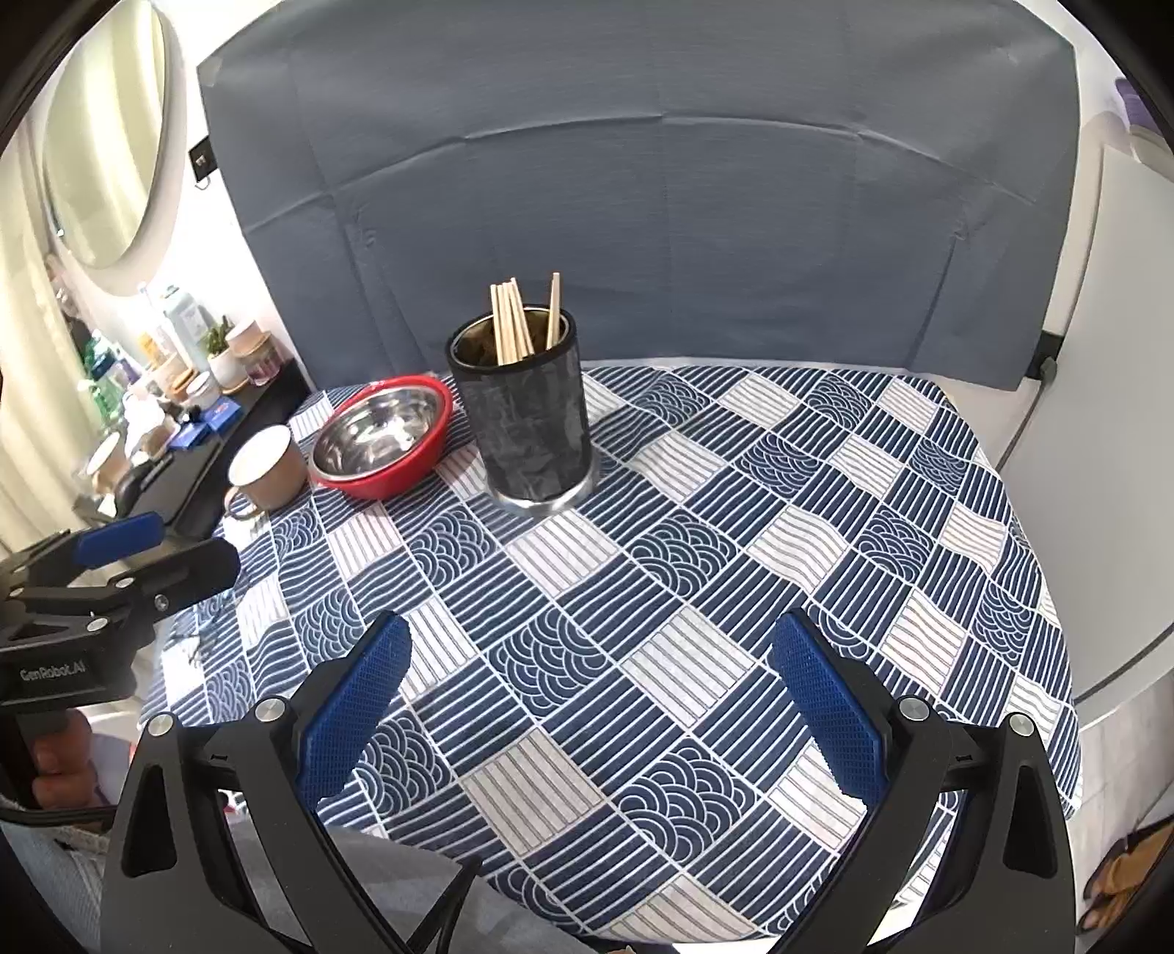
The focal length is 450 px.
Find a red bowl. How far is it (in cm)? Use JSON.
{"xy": [401, 475], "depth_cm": 42.2}
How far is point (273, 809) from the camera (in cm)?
4.3
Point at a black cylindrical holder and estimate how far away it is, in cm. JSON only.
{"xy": [527, 409], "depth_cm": 33.9}
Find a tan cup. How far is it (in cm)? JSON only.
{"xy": [266, 468], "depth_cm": 42.8}
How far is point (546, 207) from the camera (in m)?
0.419
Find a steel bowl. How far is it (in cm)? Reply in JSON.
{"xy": [368, 435], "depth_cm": 50.0}
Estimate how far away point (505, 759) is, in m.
0.276
